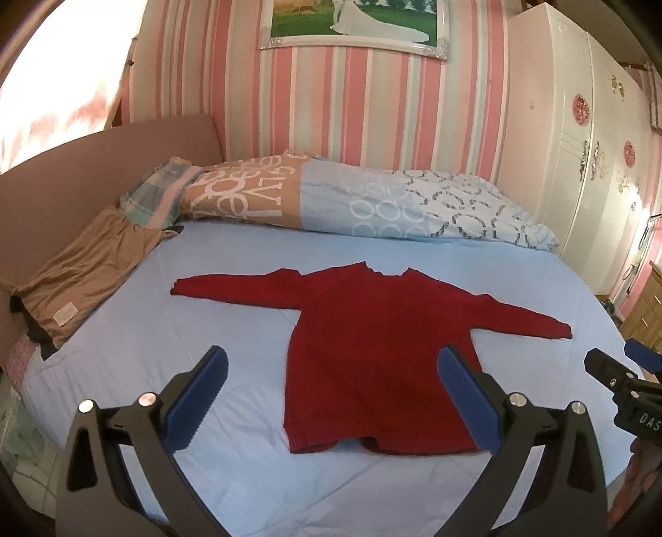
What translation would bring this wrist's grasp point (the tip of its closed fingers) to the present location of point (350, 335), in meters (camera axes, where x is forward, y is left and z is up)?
(0.400, -0.040, -0.100)

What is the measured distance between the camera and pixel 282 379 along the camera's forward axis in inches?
17.16

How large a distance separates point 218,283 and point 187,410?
65.3cm

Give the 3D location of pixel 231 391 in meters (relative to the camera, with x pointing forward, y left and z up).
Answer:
(0.398, 0.180, -0.215)

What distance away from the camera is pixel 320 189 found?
3.188 feet

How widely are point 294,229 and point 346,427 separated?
2.617 feet

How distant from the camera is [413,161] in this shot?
1.679 meters

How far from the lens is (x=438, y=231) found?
3.031 ft

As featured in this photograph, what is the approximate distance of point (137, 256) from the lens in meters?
0.739

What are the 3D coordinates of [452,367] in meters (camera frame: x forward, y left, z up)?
(0.095, -0.052, -0.041)

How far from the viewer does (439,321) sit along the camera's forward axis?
57.1cm

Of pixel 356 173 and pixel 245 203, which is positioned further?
pixel 356 173

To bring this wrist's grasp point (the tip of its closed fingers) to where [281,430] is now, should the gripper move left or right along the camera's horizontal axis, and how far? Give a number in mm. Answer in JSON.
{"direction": "left", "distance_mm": 81}

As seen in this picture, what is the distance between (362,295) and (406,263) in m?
0.247

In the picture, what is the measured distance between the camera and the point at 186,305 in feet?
1.926

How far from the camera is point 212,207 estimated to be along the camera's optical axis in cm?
98.0

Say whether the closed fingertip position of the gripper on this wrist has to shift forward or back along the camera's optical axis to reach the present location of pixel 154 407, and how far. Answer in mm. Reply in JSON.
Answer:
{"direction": "back", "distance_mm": 70}

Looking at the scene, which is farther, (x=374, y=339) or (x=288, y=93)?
(x=288, y=93)

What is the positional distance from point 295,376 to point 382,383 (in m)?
0.156

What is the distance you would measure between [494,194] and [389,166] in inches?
32.03

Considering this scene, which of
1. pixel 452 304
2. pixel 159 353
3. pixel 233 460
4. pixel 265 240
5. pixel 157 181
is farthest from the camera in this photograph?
pixel 157 181

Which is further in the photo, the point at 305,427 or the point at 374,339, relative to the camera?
the point at 374,339

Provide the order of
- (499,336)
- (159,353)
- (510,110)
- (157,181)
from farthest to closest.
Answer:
(510,110), (157,181), (499,336), (159,353)

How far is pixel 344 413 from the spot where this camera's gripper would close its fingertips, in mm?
284

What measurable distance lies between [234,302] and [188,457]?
0.401 metres

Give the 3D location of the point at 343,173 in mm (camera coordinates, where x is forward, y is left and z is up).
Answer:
(1158, -57, 474)

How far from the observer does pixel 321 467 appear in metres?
0.299
